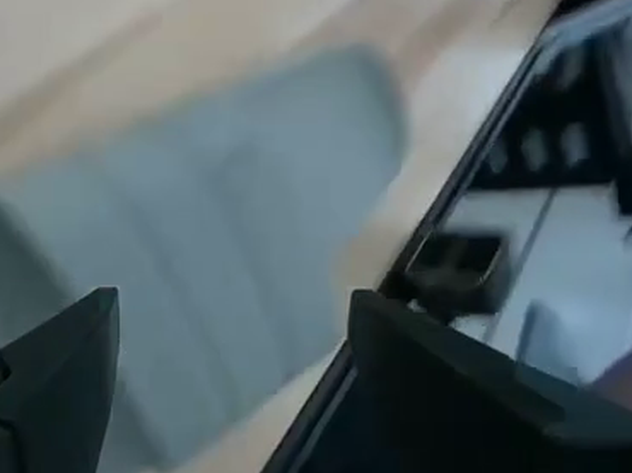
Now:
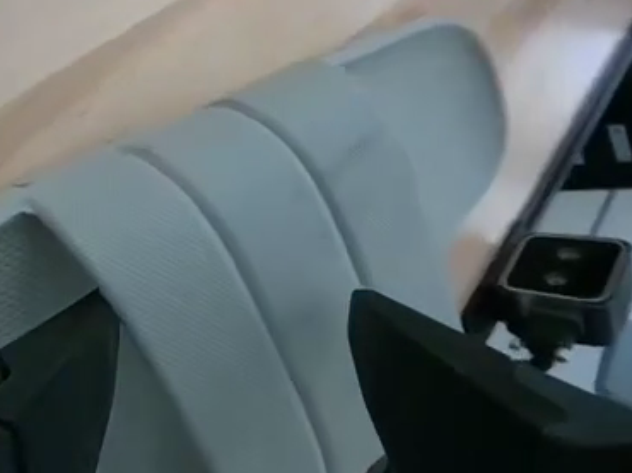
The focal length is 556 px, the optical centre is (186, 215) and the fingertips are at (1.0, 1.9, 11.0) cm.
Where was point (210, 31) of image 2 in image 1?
[154, 50]
